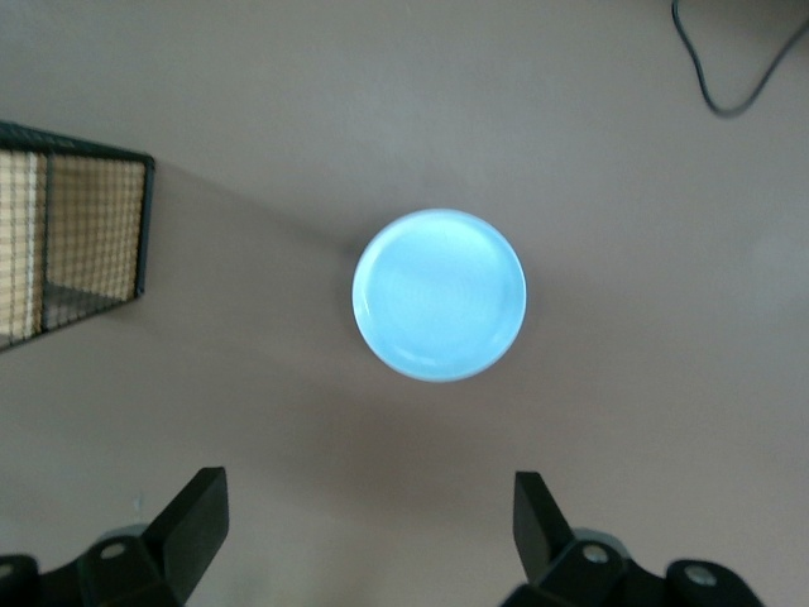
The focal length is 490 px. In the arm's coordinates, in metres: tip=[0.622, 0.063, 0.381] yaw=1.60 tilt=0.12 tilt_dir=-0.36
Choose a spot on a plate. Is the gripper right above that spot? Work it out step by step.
Plate: at (439, 278)
Spot straight below the gripper: (409, 282)
Gap right in the picture ≈ 0.032 m
Gap up in the picture ≈ 0.004 m
Picture right, in the arm's axes = (cos(yaw), sin(yaw)) = (cos(1.60), sin(1.60)) = (-0.029, 1.000)
Picture up, in the arm's axes = (-sin(yaw), cos(yaw)) = (-1.000, -0.029)
Move = gap right × picture right + gap up × picture up = 0.032 × (-0.029, 1.000) + 0.004 × (-1.000, -0.029) = (-0.005, 0.032) m
Target = tip + move = (0.622, 0.063) + (-0.005, 0.032) = (0.617, 0.095) m
Length of the move = √((-0.005)² + 0.032²) = 0.032 m
Lined up (within 0.02 m)? 0.032 ≥ 0.02, so no
